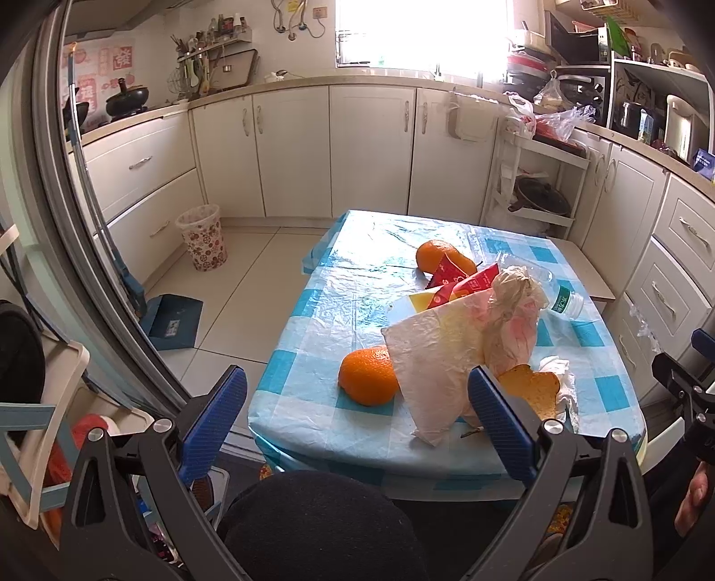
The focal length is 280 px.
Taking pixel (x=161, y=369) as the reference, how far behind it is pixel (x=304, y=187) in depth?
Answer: About 83.7 centimeters
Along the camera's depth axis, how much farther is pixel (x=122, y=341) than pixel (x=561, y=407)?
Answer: About 13.3 centimeters
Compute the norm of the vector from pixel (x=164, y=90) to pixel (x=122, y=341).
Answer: About 190.3 centimeters
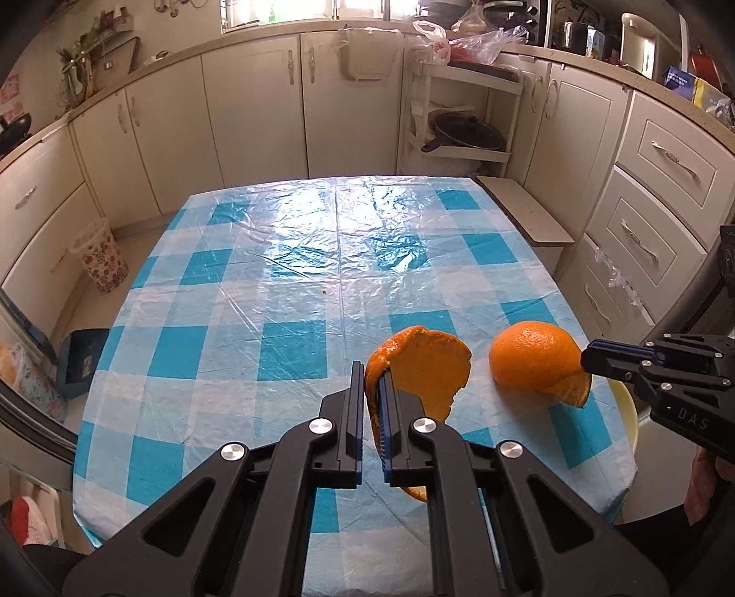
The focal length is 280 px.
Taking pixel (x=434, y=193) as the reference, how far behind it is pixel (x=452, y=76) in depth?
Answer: About 23.3 centimeters
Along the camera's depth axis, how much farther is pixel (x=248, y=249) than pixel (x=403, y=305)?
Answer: About 5.0 centimeters
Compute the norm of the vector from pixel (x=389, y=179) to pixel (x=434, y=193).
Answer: About 7.7 centimeters
